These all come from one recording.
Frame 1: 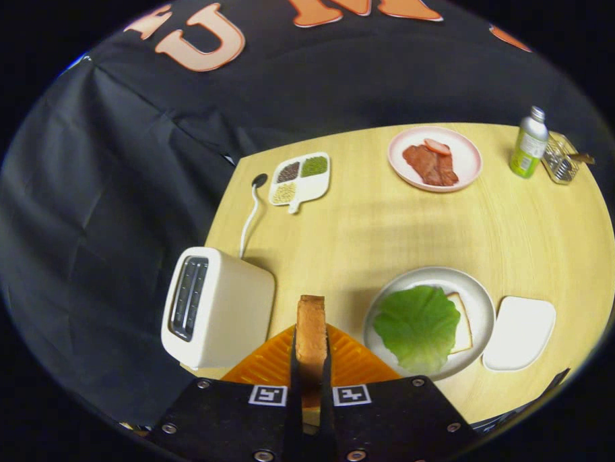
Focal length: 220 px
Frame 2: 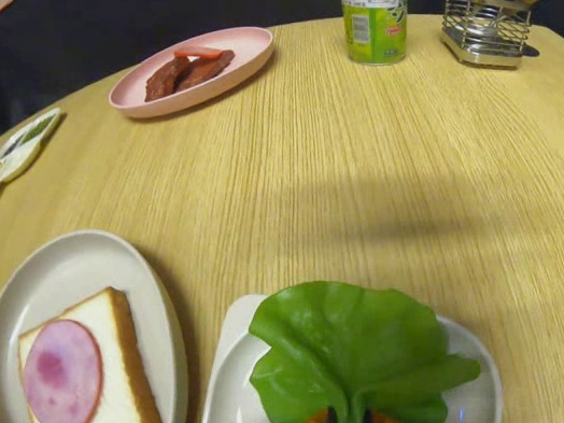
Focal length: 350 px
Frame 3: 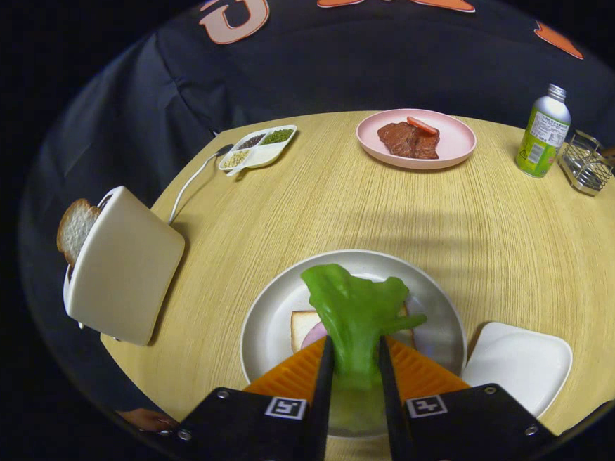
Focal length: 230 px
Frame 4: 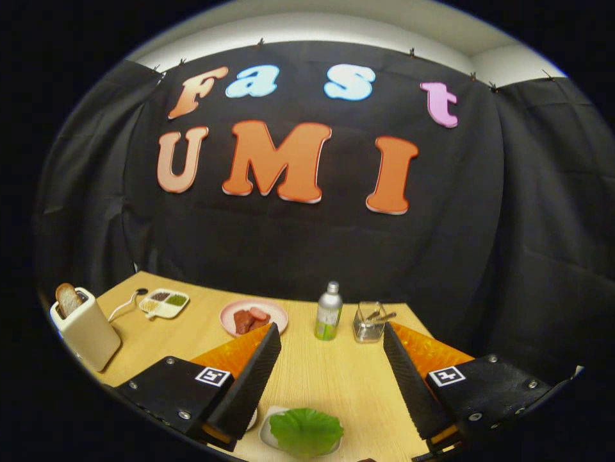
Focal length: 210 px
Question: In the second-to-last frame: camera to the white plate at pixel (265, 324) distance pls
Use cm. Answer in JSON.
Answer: {"estimate_cm": 21.1}

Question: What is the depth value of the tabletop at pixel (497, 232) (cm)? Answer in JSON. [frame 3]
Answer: {"estimate_cm": 20.0}

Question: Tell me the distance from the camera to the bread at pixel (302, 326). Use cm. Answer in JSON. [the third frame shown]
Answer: {"estimate_cm": 19.1}

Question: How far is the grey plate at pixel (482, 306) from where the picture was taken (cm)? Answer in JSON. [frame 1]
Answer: {"estimate_cm": 22.9}

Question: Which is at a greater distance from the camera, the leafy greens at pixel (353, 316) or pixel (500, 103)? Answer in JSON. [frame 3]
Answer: {"estimate": "pixel (500, 103)"}

